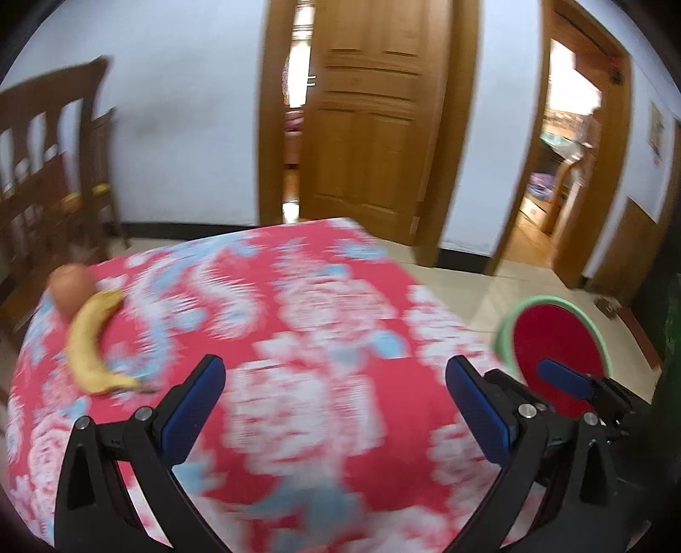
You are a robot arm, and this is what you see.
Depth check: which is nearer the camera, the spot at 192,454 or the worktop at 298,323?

spot at 192,454

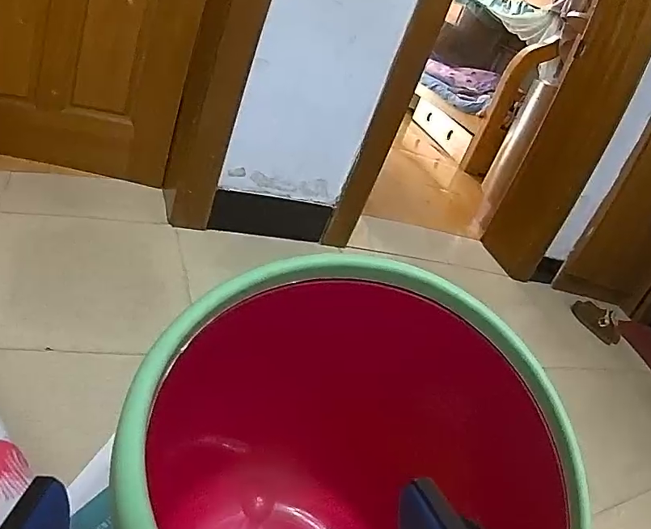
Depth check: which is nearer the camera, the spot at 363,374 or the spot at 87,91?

spot at 363,374

